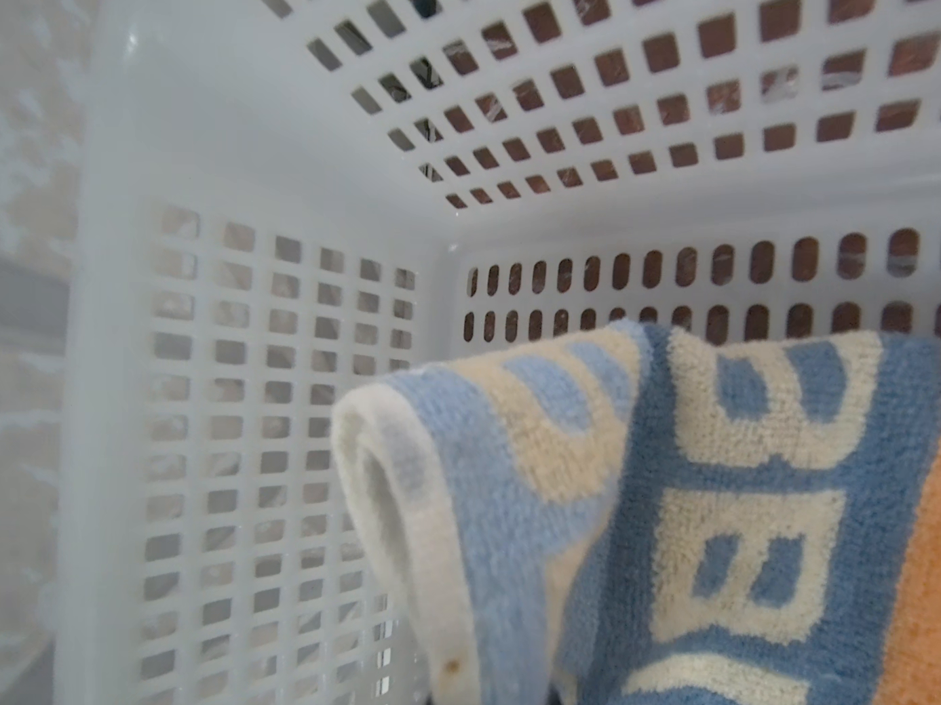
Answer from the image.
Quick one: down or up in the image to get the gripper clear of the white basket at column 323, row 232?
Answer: down
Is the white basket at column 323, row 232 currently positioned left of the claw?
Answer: yes
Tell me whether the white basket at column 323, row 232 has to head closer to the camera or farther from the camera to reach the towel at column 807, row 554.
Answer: closer
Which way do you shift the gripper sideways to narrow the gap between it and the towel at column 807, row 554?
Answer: right
